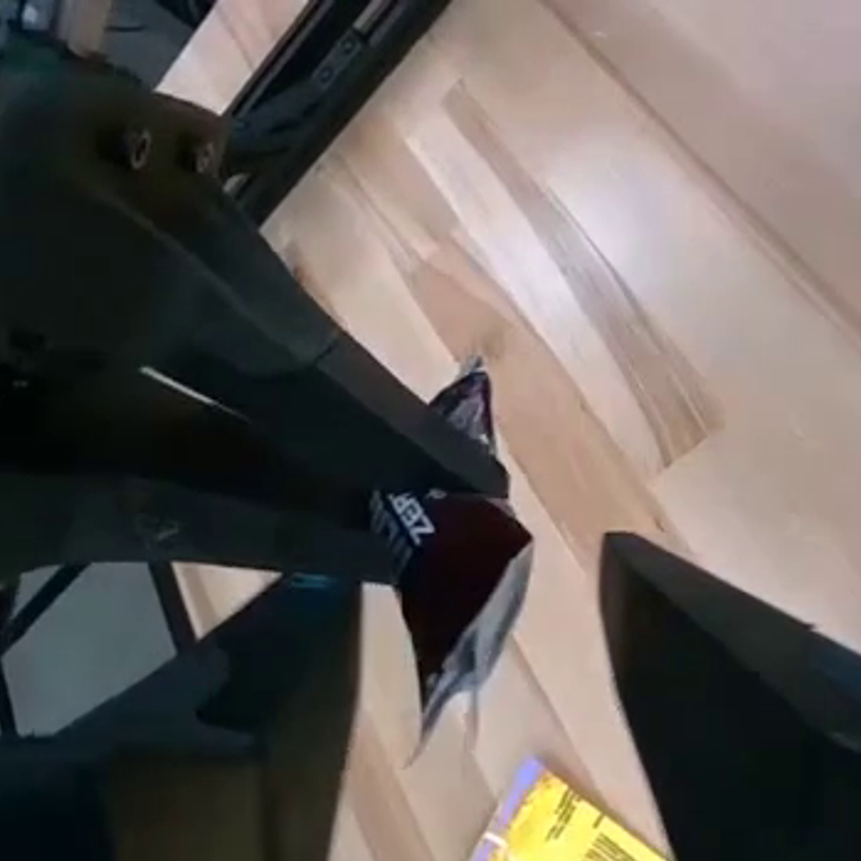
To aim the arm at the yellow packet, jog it 40 mm to the right and 208 mm down.
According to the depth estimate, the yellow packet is 319 mm from the camera.
